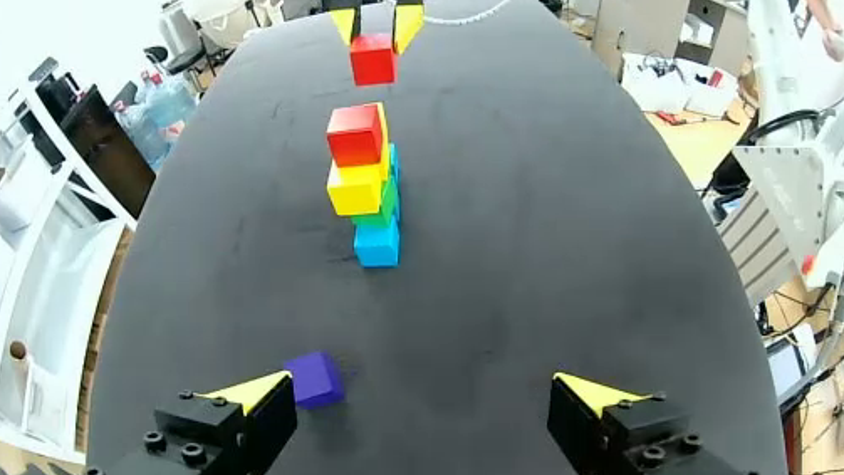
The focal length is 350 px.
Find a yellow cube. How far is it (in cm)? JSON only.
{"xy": [354, 187], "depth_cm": 22.3}
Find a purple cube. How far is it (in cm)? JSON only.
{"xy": [316, 380], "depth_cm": 21.3}
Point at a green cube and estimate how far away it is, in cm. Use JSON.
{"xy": [364, 220], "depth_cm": 26.4}
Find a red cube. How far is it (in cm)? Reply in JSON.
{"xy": [354, 131], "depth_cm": 20.6}
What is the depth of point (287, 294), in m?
0.283
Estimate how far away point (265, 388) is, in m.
0.089
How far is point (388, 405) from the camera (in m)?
0.229
